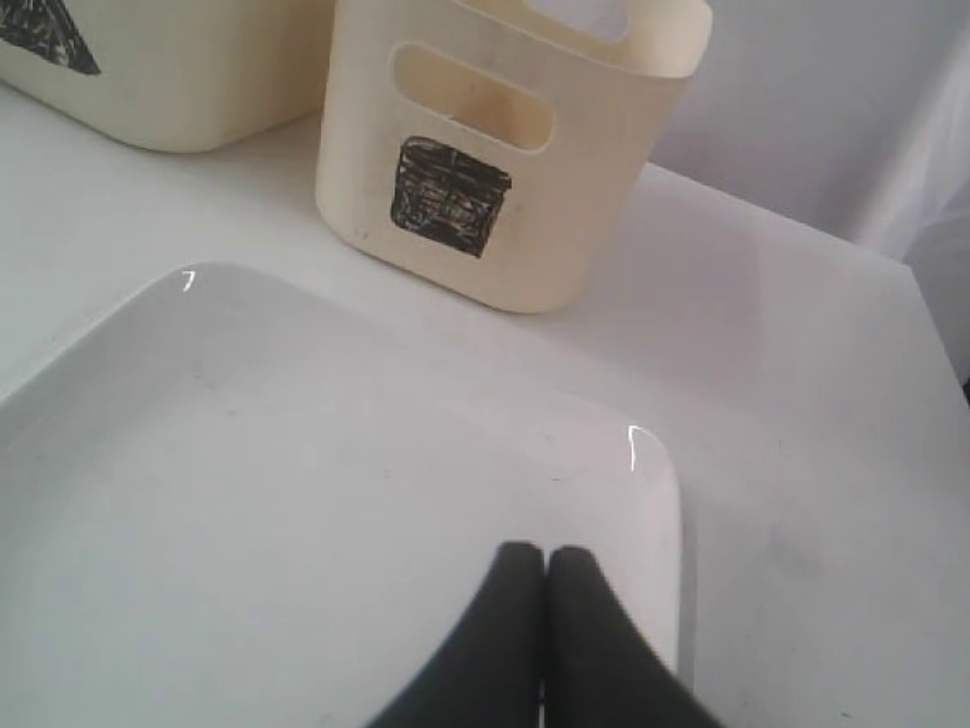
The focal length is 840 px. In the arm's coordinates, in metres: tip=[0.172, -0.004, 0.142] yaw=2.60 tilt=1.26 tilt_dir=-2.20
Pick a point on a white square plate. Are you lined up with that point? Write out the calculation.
White square plate: at (260, 569)
Where the gripper would land if lowered vertically: below the image
Offset right in the image ~ -0.058 m
Offset up in the image ~ 0.117 m
Image right, in the arm's axes = (cos(yaw), sin(yaw)) = (cos(2.60), sin(2.60)) = (-0.857, 0.516)
Image up, in the arm's axes = (-sin(yaw), cos(yaw)) = (-0.516, -0.857)
Move = offset right * image right + offset up * image up = -0.058 * (-0.857, 0.516) + 0.117 * (-0.516, -0.857) = (-0.011, -0.130) m
New position = tip + move = (0.172, -0.004) + (-0.011, -0.130) = (0.161, -0.134) m
Length of the move = sqrt((-0.011)**2 + (-0.130)**2) = 0.130 m
Lined up (within 0.02 m)? 0.130 >= 0.02, so no
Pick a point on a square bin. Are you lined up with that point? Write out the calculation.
Square bin: at (500, 258)
Where the gripper would land if lowered vertically: below the image
Offset right in the image ~ 0.014 m
Offset up in the image ~ 0.313 m
Image right, in the arm's axes = (cos(yaw), sin(yaw)) = (cos(2.60), sin(2.60)) = (-0.857, 0.516)
Image up, in the arm's axes = (-sin(yaw), cos(yaw)) = (-0.516, -0.857)
Move = offset right * image right + offset up * image up = 0.014 * (-0.857, 0.516) + 0.313 * (-0.516, -0.857) = (-0.174, -0.261) m
New position = tip + move = (0.172, -0.004) + (-0.174, -0.261) = (-0.002, -0.265) m
Length of the move = sqrt((-0.174)**2 + (-0.261)**2) = 0.314 m
Lined up (within 0.02 m)? 0.314 >= 0.02, so no
